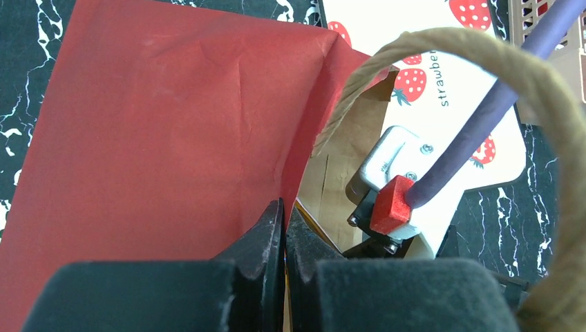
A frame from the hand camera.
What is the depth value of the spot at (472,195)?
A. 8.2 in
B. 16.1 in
B. 16.1 in
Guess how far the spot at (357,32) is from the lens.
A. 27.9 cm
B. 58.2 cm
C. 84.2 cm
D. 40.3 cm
D. 40.3 cm
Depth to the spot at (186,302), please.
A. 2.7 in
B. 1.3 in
B. 1.3 in
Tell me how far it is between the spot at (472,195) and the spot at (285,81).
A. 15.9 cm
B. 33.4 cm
B. 33.4 cm
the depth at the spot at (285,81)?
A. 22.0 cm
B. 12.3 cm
A. 22.0 cm
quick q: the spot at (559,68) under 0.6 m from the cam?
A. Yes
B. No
A. Yes
